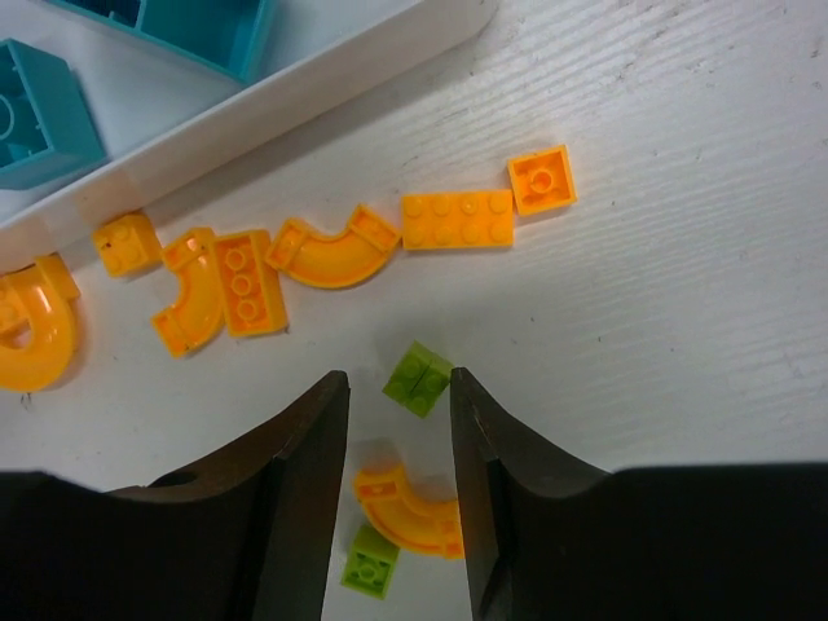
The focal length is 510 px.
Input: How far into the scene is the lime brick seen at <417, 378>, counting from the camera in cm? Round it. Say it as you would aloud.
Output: sixteen centimetres
